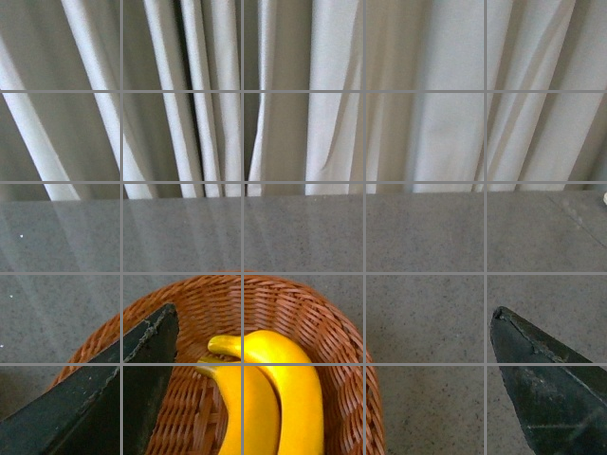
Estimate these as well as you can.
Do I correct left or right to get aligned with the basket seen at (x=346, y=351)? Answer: right
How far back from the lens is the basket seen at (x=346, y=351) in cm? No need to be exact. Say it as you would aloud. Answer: thirty centimetres
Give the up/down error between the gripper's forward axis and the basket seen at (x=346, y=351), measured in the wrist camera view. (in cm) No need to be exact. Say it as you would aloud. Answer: down sixteen centimetres
